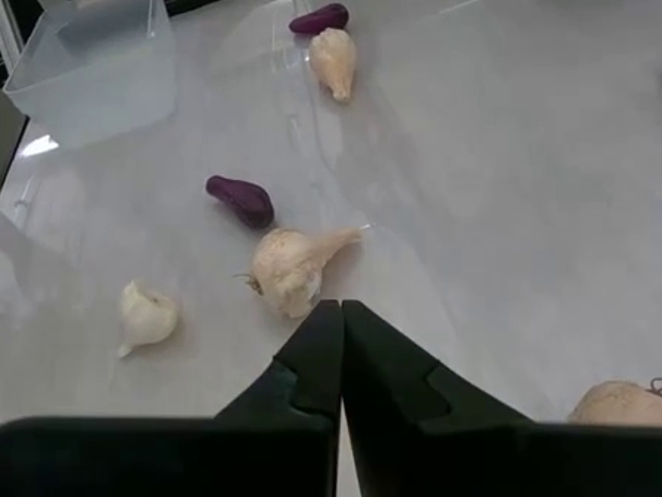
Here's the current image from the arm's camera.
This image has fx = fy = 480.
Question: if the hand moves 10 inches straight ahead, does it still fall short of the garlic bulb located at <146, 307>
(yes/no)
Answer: no

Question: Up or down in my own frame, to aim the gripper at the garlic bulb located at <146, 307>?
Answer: down

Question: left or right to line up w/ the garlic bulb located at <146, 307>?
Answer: left

